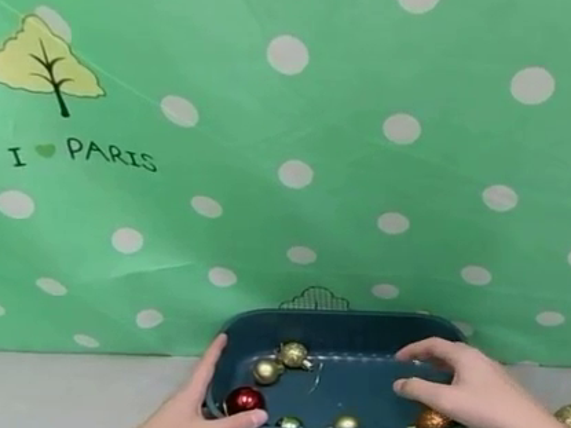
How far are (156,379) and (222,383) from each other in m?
0.07

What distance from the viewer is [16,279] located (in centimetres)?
59.5

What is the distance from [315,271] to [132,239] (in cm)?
16.9

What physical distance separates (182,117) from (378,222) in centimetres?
18.2

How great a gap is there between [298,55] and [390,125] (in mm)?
82

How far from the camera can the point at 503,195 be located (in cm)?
48.6

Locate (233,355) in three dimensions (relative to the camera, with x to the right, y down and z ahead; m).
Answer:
(-0.055, 0.162, 0.654)

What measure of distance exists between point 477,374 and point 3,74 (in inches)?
16.39

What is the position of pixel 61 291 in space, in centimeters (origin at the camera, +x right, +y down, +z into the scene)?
(-20.8, 8.0, 59.9)

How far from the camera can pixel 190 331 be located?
0.66 m

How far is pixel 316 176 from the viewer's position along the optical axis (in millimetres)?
511

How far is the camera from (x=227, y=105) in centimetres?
47.2

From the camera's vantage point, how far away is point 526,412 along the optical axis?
42.2 centimetres

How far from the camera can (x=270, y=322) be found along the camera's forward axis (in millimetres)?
678

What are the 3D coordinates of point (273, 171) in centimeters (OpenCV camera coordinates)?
(-0.9, -3.5, 51.1)

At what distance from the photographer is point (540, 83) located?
1.362 feet

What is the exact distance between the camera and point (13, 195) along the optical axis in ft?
1.74
